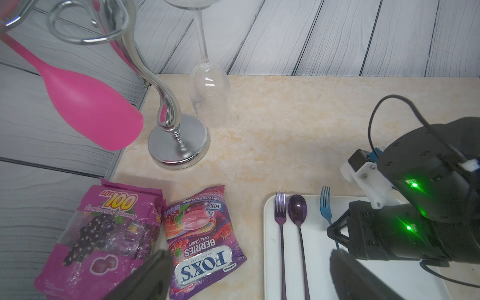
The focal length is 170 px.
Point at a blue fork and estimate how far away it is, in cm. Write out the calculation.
Location: (325, 210)
Edges: (324, 186), (326, 219)
Size in the image = √((326 − 324)² + (219 − 186)²) = 33 px
Physical size ≈ 6.4 cm
Distance = focal length × physical size / size in the image = 170 × 6.4 / 33 = 33.0 cm
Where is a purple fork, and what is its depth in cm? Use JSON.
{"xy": [280, 201], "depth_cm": 33.9}
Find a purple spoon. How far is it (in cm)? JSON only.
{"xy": [297, 203], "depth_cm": 33.1}
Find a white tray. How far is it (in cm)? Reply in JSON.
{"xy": [415, 284], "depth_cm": 28.5}
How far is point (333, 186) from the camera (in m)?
0.373
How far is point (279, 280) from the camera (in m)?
0.286
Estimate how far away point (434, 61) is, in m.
0.559
